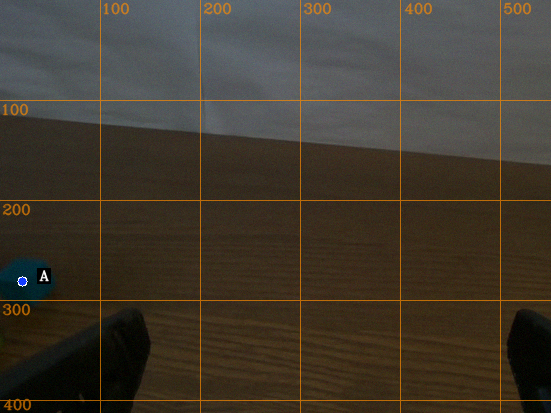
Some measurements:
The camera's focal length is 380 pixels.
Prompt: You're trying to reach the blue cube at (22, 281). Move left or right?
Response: left

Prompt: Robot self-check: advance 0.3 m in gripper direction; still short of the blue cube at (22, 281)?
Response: Nope.

